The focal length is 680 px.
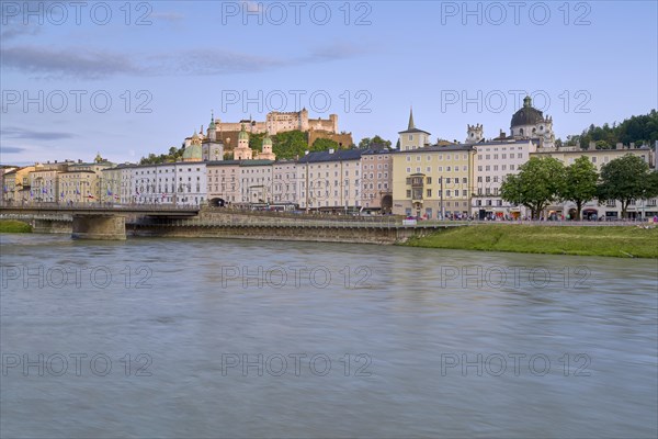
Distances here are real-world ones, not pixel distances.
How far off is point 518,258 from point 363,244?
24932mm

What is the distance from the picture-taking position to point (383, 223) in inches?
3093

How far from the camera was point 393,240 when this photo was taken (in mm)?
75688

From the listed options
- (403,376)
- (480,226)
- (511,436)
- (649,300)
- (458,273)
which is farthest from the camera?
(480,226)

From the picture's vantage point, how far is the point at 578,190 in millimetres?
78875

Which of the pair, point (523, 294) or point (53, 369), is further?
point (523, 294)

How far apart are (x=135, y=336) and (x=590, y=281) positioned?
88.4ft

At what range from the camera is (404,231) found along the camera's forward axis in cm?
7556

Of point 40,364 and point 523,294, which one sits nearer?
point 40,364

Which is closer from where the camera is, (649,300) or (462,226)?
(649,300)

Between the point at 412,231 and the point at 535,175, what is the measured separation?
1701cm

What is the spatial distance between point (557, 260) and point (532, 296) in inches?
845

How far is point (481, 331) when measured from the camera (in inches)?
969

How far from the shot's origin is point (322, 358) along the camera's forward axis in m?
20.3

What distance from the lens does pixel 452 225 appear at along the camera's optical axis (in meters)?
74.2

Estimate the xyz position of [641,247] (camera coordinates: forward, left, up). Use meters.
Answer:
(56.03, -25.74, -2.31)

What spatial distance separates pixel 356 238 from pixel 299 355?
59.0 meters

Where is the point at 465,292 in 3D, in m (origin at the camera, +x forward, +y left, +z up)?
(34.81, -7.00, -3.74)

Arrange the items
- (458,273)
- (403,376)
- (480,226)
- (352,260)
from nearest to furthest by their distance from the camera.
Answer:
(403,376) < (458,273) < (352,260) < (480,226)

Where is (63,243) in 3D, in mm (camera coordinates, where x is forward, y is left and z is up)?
(77562, 30368, -2692)

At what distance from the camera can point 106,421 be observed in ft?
48.2

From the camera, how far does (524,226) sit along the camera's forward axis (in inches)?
2685

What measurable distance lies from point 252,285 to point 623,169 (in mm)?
57172
